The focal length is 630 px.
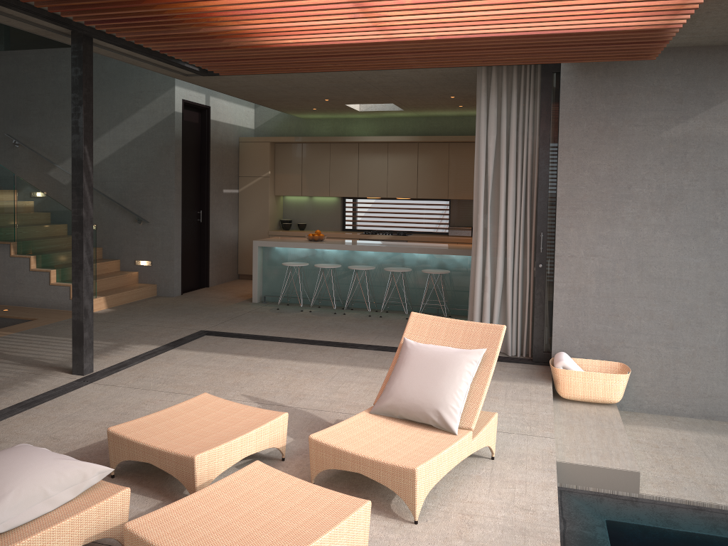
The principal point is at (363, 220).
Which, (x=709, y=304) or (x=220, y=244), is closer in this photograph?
(x=709, y=304)

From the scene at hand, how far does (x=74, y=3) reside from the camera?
12.7ft

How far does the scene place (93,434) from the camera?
4212 millimetres

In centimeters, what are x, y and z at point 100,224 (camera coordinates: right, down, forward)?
(-408, 6, 974)

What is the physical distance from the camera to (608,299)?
573cm

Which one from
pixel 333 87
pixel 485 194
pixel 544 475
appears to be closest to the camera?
pixel 544 475

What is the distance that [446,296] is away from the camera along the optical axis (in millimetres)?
8198

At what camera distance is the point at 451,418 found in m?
3.63

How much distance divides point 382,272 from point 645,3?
5.58 metres

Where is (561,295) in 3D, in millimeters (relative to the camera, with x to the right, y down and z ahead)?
(1841, 698, 5841)

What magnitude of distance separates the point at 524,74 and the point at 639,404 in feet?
10.8

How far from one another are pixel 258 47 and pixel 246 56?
429 mm

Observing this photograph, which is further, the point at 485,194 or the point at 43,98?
the point at 43,98

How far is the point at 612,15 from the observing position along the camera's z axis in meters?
3.95

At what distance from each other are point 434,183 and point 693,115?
5.38m

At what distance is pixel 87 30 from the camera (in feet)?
16.8

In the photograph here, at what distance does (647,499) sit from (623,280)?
212 centimetres

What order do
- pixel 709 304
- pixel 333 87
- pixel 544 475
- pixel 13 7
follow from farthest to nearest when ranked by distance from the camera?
pixel 333 87, pixel 709 304, pixel 13 7, pixel 544 475

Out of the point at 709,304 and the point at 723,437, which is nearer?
the point at 723,437

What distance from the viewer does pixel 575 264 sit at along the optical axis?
5796 millimetres

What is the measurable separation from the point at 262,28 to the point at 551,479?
3.43 metres

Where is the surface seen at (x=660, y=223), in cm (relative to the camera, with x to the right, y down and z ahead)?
(263, 3, 559)

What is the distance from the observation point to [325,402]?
16.2 feet
